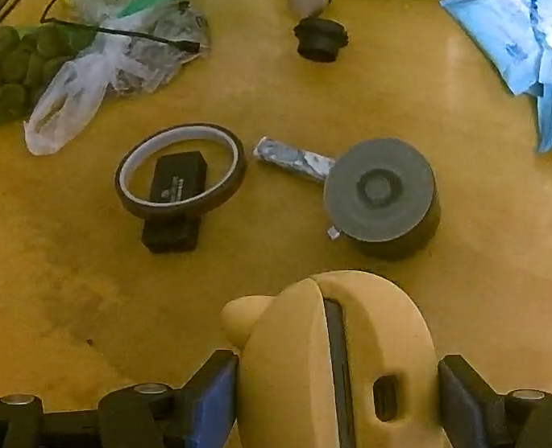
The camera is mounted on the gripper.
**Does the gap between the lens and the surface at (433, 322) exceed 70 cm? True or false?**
false

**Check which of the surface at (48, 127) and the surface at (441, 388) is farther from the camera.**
Between the surface at (48, 127) and the surface at (441, 388), the object deeper in the scene is the surface at (48, 127).

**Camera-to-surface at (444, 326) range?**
The estimated depth of the surface at (444, 326) from the camera is 30.3 cm.

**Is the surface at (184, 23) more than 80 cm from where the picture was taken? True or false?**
false

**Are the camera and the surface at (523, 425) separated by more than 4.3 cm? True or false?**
true

